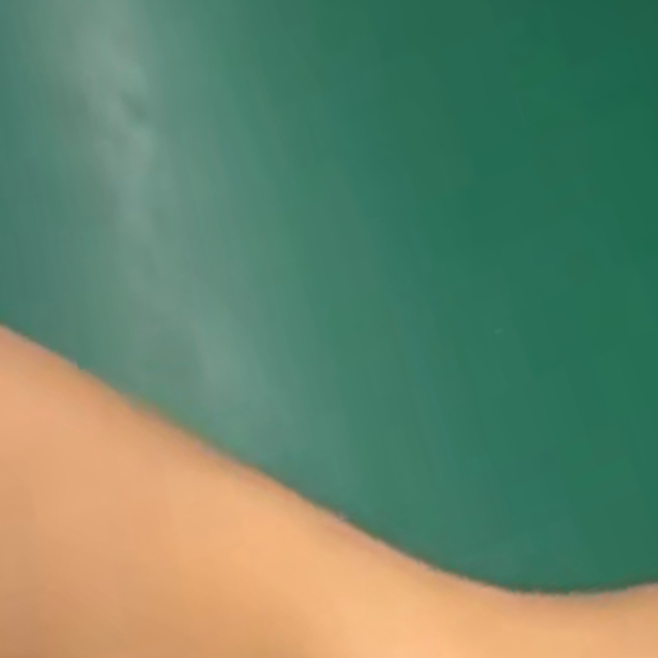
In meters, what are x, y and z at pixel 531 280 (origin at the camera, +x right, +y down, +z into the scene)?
(0.121, -0.030, 0.752)

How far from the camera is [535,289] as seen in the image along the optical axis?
0.751 m

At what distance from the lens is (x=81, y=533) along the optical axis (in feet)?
0.796

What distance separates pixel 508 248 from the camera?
0.750 metres

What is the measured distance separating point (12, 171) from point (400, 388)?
0.268 metres

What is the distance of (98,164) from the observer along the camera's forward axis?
71.1 centimetres

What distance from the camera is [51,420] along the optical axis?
0.838 feet

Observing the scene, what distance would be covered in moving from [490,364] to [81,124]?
0.285 m

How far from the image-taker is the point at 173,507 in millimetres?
242

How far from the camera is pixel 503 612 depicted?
22.8cm

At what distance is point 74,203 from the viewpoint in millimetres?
733

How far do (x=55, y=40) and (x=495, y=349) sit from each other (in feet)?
1.049

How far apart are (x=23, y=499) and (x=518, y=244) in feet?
1.779

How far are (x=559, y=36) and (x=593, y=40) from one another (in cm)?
1.8

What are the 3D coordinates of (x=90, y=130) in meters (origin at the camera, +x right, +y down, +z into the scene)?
(-0.131, -0.110, 0.690)

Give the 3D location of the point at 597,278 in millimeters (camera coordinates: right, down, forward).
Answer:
(158, -30, 742)

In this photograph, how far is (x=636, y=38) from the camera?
640 millimetres
